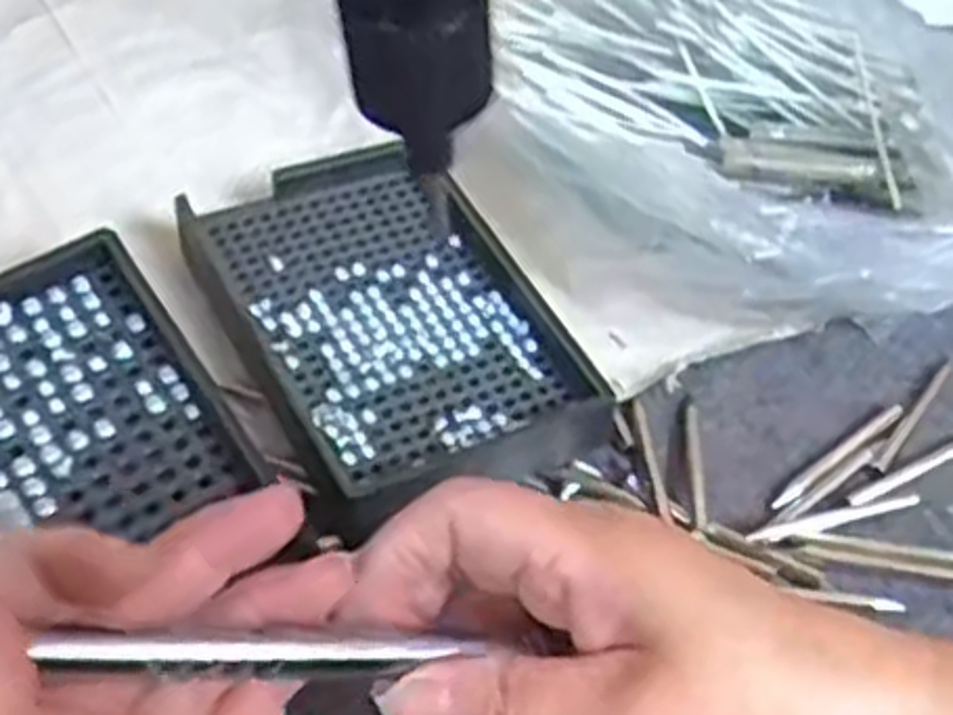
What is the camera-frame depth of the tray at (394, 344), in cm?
41.0
